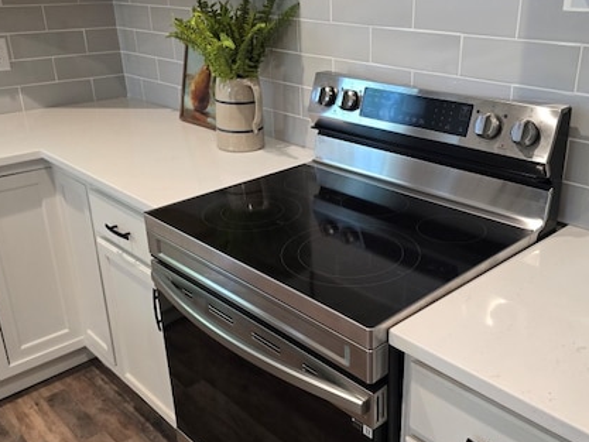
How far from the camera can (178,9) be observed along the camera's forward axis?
2.18 m

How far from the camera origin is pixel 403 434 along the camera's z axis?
102cm

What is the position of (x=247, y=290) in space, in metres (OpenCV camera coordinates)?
(-0.09, 0.13, 1.15)

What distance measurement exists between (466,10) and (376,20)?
27 centimetres

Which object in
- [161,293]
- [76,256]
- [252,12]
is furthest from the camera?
[76,256]

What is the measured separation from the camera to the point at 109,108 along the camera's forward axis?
8.12 feet

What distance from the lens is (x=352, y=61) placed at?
1.62 metres

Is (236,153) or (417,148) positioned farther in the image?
(236,153)

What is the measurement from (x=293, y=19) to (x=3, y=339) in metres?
1.40

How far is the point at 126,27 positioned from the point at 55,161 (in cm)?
88

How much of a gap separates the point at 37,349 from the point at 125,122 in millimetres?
846

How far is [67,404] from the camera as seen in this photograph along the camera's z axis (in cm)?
218

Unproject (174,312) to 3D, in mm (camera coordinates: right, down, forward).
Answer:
(-276, 213, 1445)

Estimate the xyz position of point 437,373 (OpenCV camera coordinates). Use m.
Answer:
(0.22, 0.23, 0.92)

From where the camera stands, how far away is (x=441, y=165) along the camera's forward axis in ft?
4.47

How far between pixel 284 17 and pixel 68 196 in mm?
870

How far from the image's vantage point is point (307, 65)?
5.78 feet

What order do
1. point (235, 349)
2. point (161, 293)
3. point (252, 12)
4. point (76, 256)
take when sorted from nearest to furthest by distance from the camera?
1. point (235, 349)
2. point (161, 293)
3. point (252, 12)
4. point (76, 256)

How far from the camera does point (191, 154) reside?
183 cm

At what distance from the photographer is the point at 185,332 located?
4.68ft

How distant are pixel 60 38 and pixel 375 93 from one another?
4.94 feet

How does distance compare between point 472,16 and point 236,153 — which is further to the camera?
point 236,153

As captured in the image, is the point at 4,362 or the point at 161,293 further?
the point at 4,362
